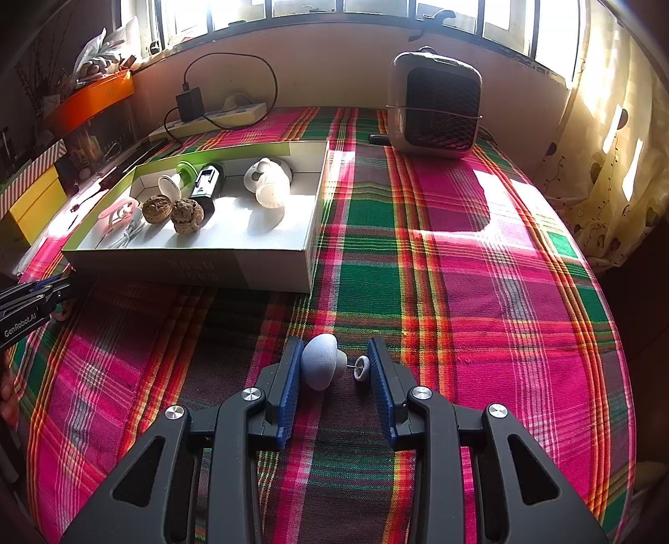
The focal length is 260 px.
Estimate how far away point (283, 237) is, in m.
0.18
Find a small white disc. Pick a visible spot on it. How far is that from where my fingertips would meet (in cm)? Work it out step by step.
Where the fingertips would meet: pixel (334, 351), depth ≈ 12.9 cm
Small white disc: pixel (362, 368), depth ≈ 11.8 cm
Forward = object depth - fingertip depth = 11.8 - 12.9 = -1.1 cm
Right of the fingertips ≈ 1.3 cm
Down from the fingertips ≈ 0.6 cm
Distance = sqrt(forward^2 + right^2 + down^2) = sqrt((-1.1)^2 + 1.3^2 + 0.6^2) = 1.8 cm
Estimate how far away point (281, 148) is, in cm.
22.0
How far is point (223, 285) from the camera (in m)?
0.15
